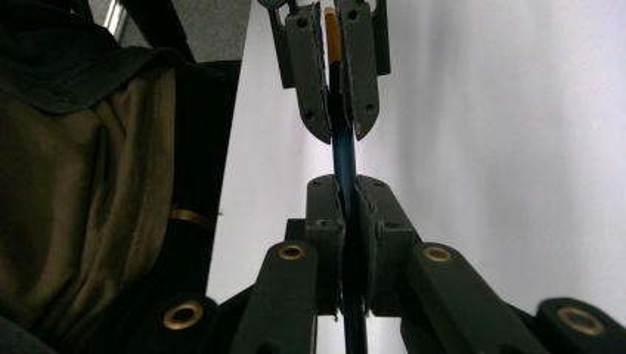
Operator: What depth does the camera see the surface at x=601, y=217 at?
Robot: Roughly 157 millimeters from the viewpoint.
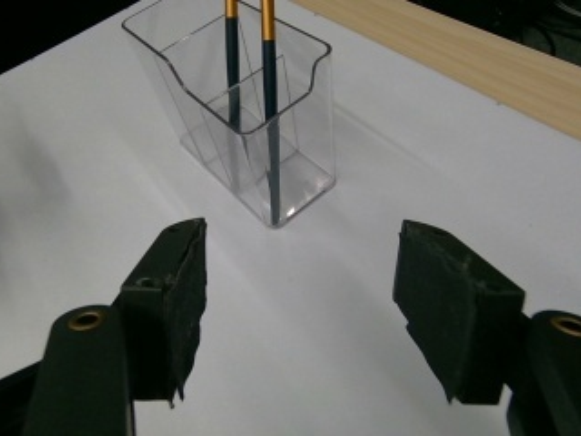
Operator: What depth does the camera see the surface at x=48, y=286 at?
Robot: Roughly 258 millimeters from the viewpoint.
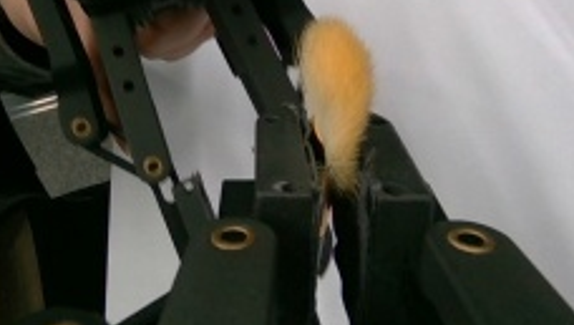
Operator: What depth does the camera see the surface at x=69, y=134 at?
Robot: Roughly 154 millimeters from the viewpoint.
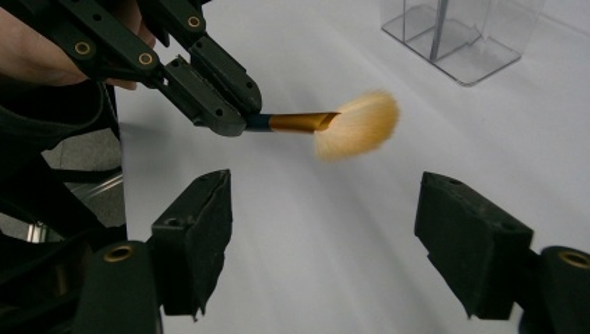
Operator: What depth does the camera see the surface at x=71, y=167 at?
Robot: Roughly 1373 millimeters from the viewpoint.
